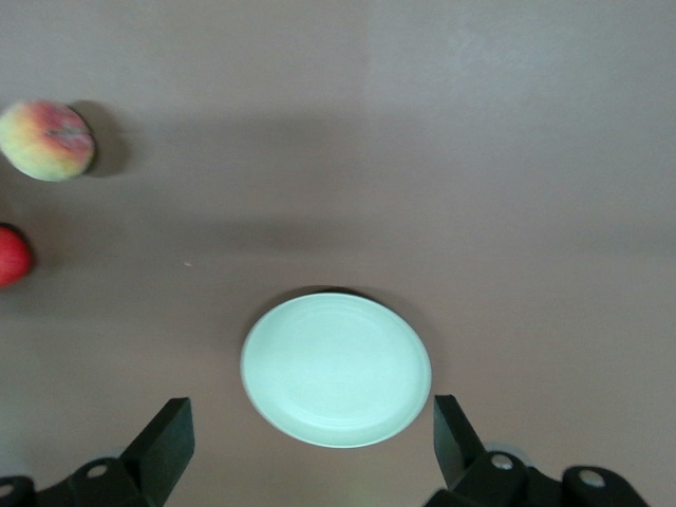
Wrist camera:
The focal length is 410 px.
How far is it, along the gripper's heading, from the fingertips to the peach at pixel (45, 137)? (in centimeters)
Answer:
23.1 centimeters or so.
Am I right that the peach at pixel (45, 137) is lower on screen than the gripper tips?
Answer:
No.
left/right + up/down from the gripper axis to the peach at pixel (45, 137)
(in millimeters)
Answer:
Aligning the claw with the peach at pixel (45, 137) in gripper coordinates takes 260 millimeters left and 143 millimeters up.
